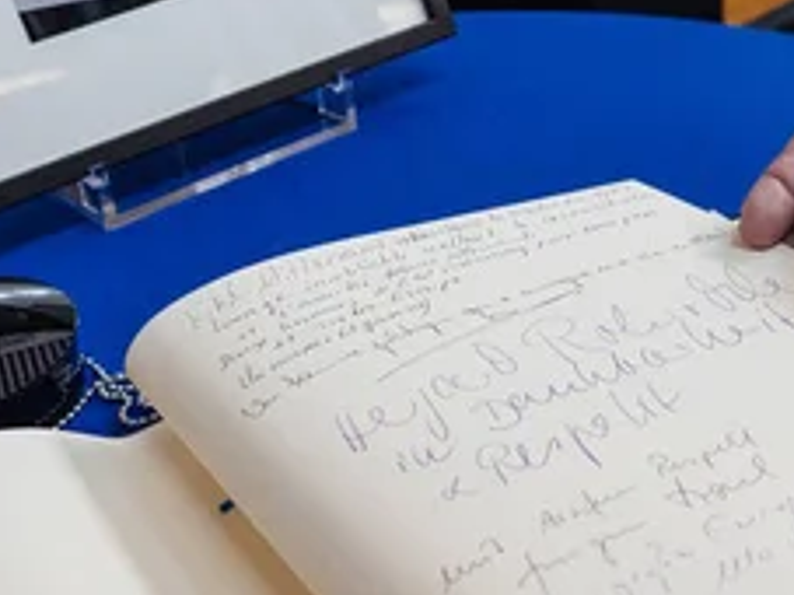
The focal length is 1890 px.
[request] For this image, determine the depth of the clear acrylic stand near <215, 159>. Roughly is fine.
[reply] ~81 cm
